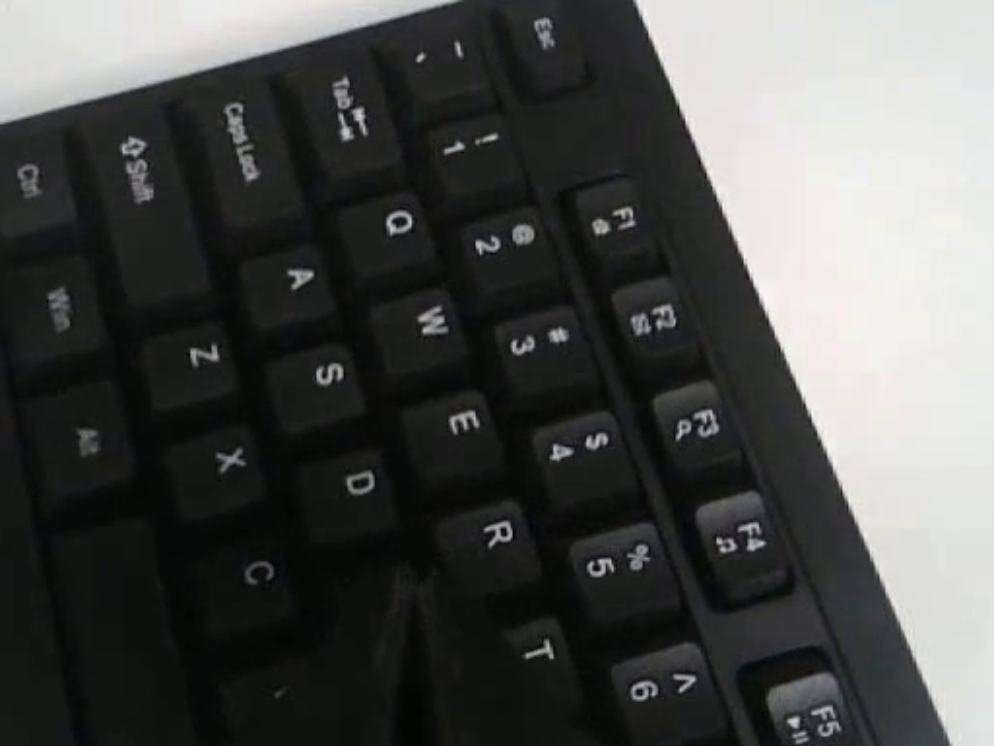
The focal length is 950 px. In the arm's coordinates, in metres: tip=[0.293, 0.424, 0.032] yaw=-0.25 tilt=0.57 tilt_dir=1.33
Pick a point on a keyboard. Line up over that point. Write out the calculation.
Keyboard: pixel (270, 325)
Going straight down, the gripper lands at: (407, 683)
Offset right in the image ≈ -0.024 m
Offset up in the image ≈ 0.057 m
Image right, in the arm's axes = (cos(yaw), sin(yaw)) = (cos(-0.25), sin(-0.25)) = (0.969, -0.247)
Image up, in the arm's axes = (-sin(yaw), cos(yaw)) = (0.247, 0.969)
Move = offset right × image right + offset up × image up = -0.024 × (0.969, -0.247) + 0.057 × (0.247, 0.969) = (-0.009, 0.061) m
Goal = tip + move = (0.293, 0.424) + (-0.009, 0.061) = (0.284, 0.485) m
Distance to move = √((-0.009)² + 0.061²) = 0.062 m
Lined up already (within 0.02 m)? 0.062 ≥ 0.02, so no
